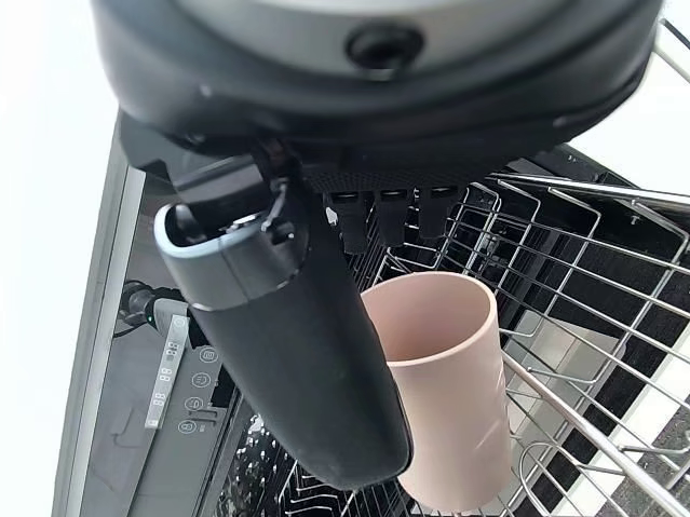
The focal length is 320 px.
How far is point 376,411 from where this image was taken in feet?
0.27

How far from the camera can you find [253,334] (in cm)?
6.5

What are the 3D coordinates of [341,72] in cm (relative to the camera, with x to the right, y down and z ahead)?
(0.0, -2.4, 4.4)

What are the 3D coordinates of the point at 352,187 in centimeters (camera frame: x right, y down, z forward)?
(0.2, -1.6, 7.6)

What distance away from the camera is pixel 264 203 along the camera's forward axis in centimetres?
5.9

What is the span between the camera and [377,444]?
0.09 metres

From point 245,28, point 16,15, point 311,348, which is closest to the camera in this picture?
point 245,28

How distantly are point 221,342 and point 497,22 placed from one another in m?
0.07

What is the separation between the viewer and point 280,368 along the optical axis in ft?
0.23

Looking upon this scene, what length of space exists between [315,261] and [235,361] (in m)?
0.03

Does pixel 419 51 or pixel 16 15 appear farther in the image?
pixel 16 15

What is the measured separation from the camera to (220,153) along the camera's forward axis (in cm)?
5.5

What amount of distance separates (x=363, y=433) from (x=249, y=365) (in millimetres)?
36

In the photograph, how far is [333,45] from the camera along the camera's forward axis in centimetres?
4.1

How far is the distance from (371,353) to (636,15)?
0.238 ft

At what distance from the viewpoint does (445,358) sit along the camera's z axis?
0.13 meters

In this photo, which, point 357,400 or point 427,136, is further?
point 357,400

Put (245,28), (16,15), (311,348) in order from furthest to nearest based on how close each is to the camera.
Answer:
(16,15)
(311,348)
(245,28)

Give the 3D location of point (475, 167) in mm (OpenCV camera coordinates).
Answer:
(25, -18, 65)

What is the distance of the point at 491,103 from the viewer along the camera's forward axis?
0.05m

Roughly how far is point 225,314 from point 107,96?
224mm

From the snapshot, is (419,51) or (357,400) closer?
(419,51)
